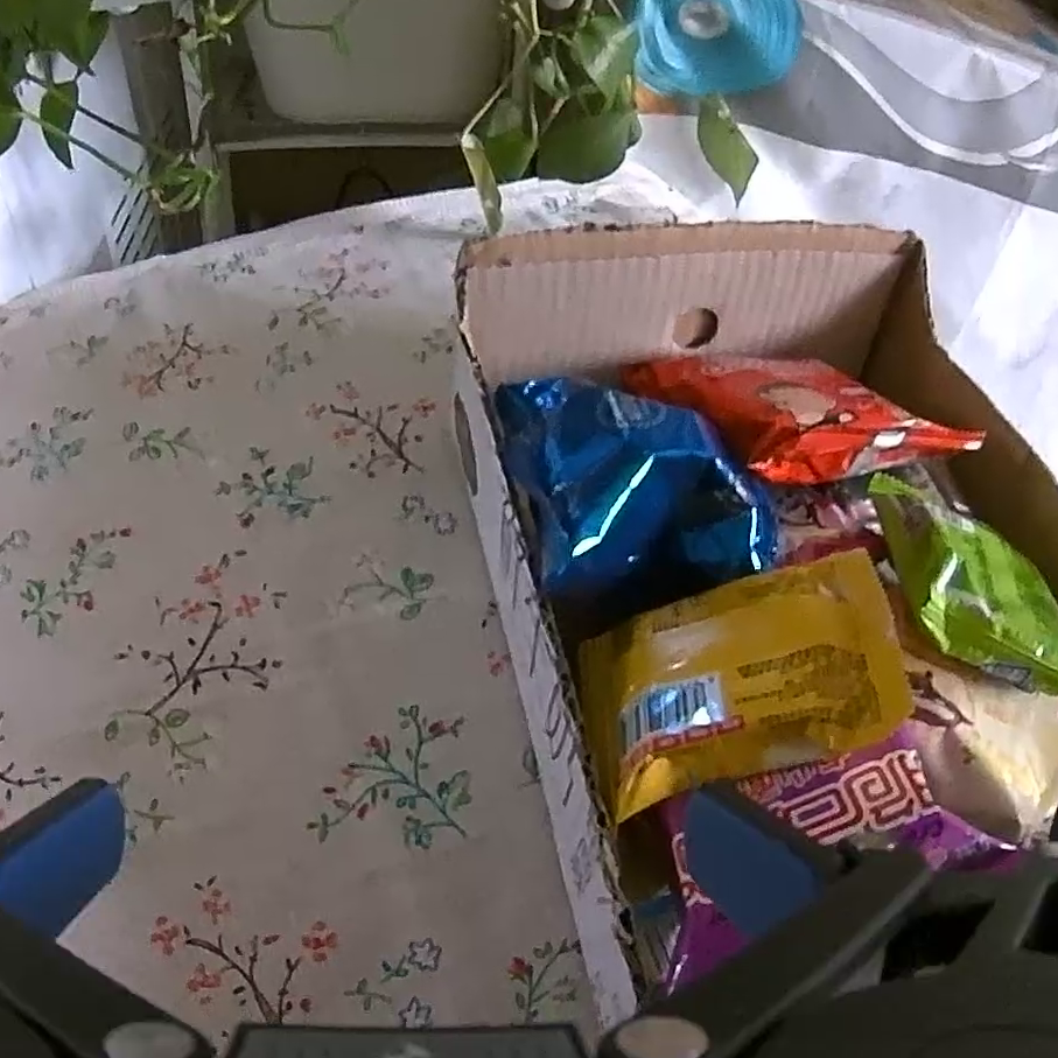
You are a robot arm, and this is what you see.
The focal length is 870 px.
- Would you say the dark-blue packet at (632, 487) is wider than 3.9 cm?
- yep
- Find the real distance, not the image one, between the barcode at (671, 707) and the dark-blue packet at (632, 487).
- My estimate is 5.5 cm.
